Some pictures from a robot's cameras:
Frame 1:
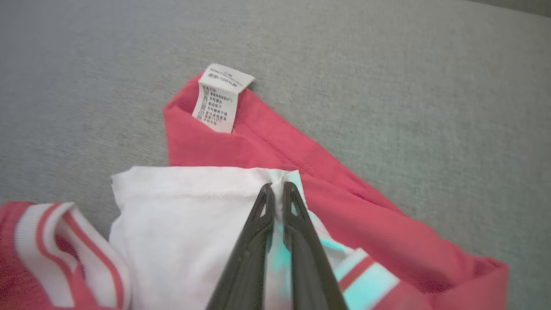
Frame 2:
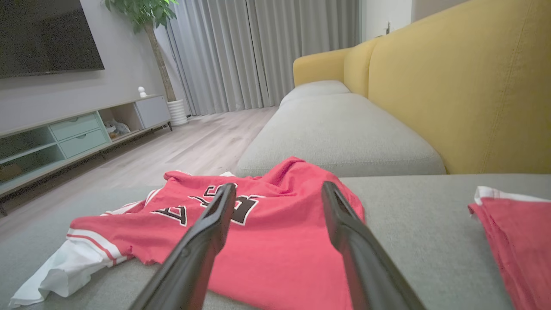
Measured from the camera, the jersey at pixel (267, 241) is 248 mm away.
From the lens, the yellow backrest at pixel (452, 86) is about 496 mm away.
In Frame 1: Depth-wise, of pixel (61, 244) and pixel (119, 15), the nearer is pixel (61, 244).
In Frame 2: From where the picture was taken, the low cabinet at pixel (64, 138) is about 1668 mm away.
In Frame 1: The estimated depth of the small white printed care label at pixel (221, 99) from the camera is 128 mm.
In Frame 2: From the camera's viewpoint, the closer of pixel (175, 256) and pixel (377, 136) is pixel (175, 256).
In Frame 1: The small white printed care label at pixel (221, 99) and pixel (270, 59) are 55 mm apart.
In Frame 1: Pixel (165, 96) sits 150 mm from the camera.
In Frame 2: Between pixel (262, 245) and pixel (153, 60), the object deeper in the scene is pixel (153, 60).
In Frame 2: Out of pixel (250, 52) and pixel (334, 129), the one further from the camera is pixel (250, 52).
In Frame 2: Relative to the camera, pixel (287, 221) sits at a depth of 266 mm.
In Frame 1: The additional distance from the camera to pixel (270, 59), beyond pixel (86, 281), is 57 mm.
